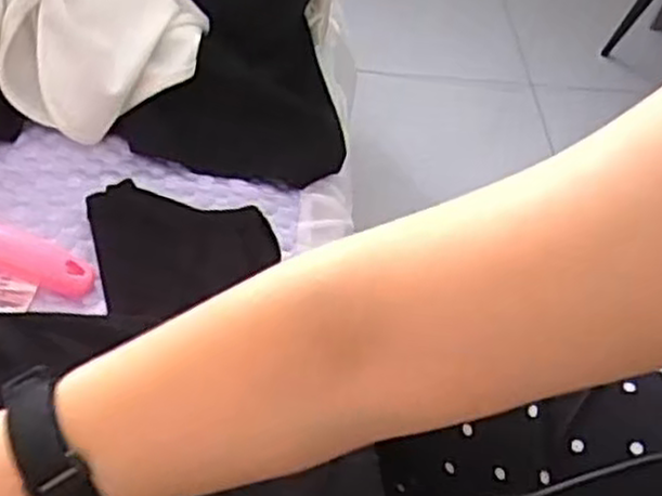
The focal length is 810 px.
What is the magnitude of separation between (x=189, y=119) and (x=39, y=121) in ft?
0.40

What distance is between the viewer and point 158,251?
581 millimetres

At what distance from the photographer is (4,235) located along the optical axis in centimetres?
53.6

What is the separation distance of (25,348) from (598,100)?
1.47 metres

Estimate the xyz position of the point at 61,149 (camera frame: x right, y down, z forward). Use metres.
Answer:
(-0.214, -0.078, 0.628)

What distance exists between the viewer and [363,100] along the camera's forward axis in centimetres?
151.8

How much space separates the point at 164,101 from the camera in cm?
63.5

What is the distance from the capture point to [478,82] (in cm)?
162.3

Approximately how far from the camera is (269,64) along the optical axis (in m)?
0.67

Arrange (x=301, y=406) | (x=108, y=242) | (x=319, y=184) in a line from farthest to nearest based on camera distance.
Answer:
(x=319, y=184), (x=108, y=242), (x=301, y=406)

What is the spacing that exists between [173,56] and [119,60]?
2.75 inches

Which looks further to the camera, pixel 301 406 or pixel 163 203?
pixel 163 203

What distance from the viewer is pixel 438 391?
1.021 ft

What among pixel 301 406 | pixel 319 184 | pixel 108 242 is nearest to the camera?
pixel 301 406

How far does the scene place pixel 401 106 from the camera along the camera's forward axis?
1.55 metres

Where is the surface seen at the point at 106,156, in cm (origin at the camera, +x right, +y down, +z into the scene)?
(-18.0, -7.3, 63.6)

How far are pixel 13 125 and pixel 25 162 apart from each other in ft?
0.12

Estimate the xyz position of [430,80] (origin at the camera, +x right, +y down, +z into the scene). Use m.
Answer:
(0.188, -0.324, 1.570)

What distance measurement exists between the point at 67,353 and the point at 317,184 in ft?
0.82

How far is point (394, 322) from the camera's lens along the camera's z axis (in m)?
0.29

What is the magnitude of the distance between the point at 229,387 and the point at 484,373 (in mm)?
99
